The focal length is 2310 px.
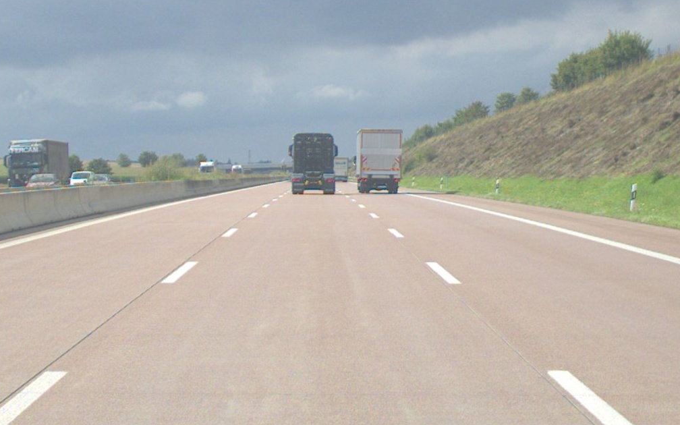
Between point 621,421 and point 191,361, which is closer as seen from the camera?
point 621,421

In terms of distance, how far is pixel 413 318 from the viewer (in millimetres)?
22113

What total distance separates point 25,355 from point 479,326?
498 cm

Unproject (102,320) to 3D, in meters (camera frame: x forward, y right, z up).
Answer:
(21.48, -2.21, -0.99)

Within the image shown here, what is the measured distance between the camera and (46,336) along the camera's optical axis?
19.5 m

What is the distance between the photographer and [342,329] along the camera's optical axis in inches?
810

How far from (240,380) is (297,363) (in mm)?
1330

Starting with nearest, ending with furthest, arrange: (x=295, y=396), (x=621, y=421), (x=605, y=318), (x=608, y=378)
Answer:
(x=621, y=421) → (x=295, y=396) → (x=608, y=378) → (x=605, y=318)

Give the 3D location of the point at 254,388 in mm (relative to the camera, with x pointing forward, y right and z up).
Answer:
(15183, -560, -1152)

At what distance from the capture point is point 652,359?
17.7 m

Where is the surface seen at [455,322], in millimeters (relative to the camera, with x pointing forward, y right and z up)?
(21474, 1076, -1012)

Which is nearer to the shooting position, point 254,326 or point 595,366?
point 595,366

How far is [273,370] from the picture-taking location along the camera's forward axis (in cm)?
1673

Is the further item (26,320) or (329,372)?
(26,320)

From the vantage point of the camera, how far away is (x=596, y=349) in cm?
1868

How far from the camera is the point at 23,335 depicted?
19544 mm

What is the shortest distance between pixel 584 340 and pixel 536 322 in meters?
2.00

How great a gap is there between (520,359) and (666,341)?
2.26m

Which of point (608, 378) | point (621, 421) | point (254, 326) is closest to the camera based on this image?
point (621, 421)

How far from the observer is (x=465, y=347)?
18.7m

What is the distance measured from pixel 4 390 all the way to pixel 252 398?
170cm

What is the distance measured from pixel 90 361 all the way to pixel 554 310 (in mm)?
7457

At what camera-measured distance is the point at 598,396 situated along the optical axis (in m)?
15.0
